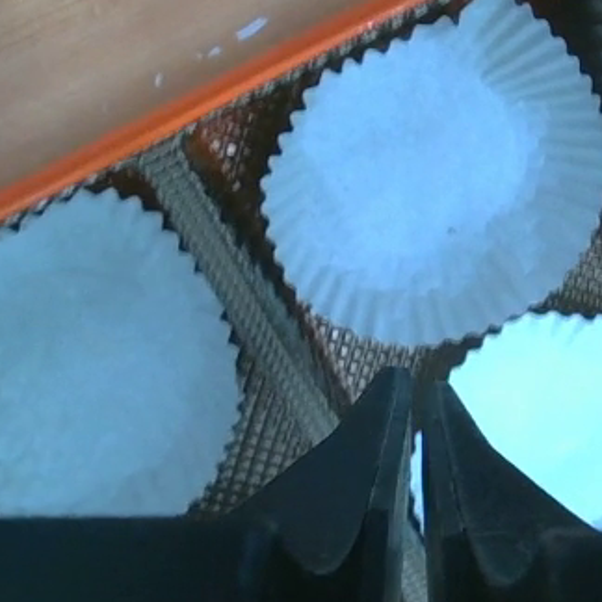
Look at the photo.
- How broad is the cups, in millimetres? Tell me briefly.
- The cups measures 90 millimetres across.
